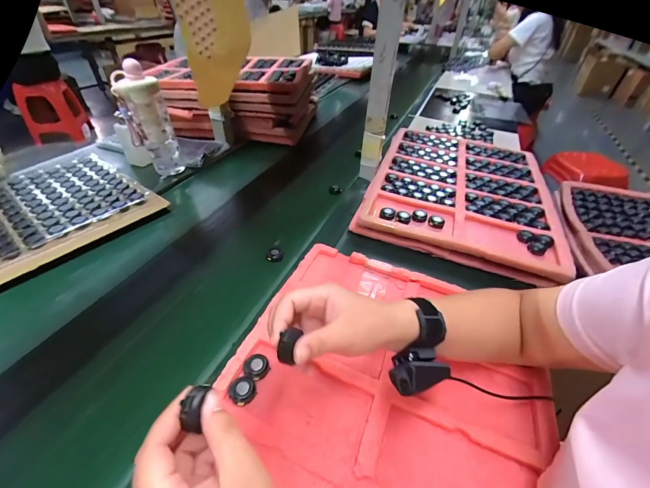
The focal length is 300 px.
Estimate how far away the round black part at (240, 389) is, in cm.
34.3
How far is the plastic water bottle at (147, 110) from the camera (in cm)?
69.9
